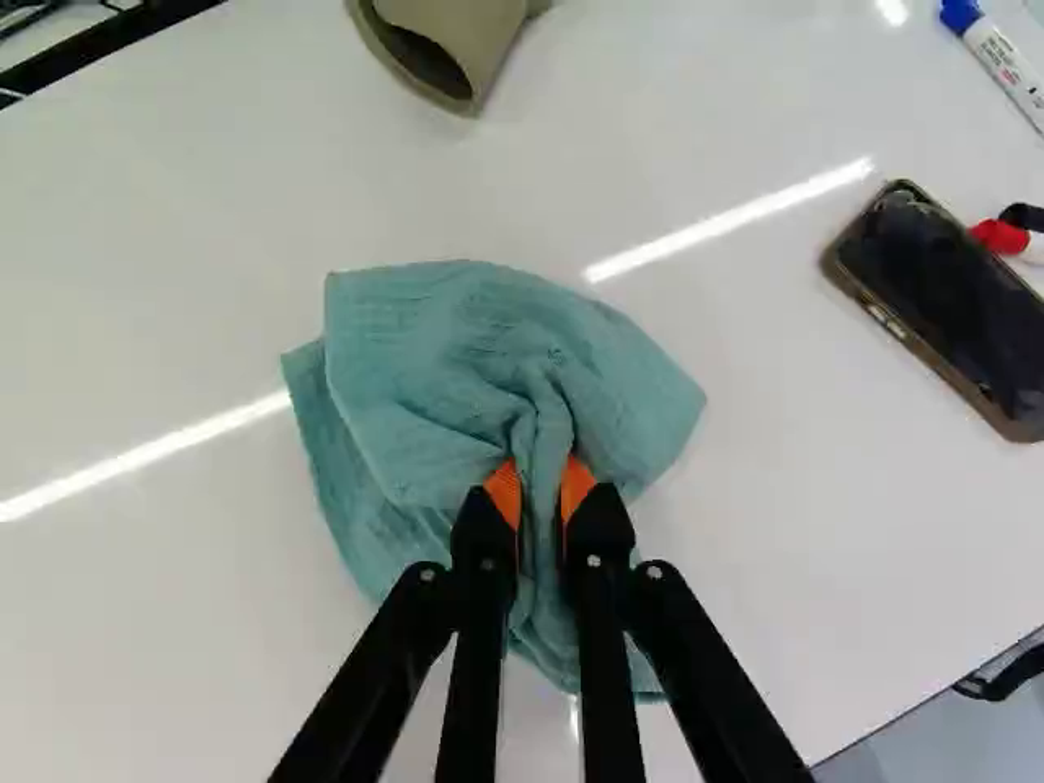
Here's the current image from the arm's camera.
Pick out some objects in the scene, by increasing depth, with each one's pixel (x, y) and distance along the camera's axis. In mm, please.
1. beige cap: [452, 53], 218 mm
2. black smartphone: [906, 260], 223 mm

